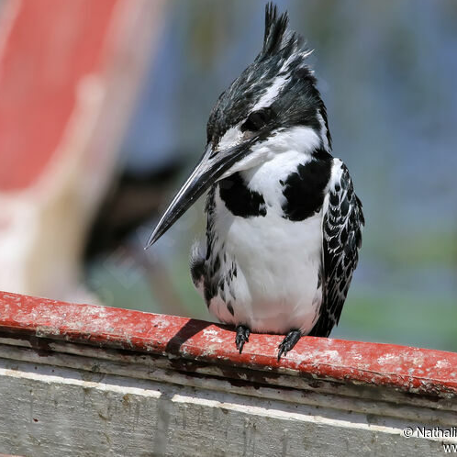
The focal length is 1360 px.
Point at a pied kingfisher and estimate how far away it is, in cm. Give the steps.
Position in the image: (273, 202)
Edge pixels: (268, 4), (279, 356)
Apparent size = √((279 − 268)² + (356 − 4)²) = 352 px
Actual size ≈ 18.0 cm
Depth = focal length × actual size / apparent size = 1360 × 18.0 / 352 = 69.5 cm
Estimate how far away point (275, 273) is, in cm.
69.7
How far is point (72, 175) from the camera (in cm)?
100.8
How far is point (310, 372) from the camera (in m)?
0.573
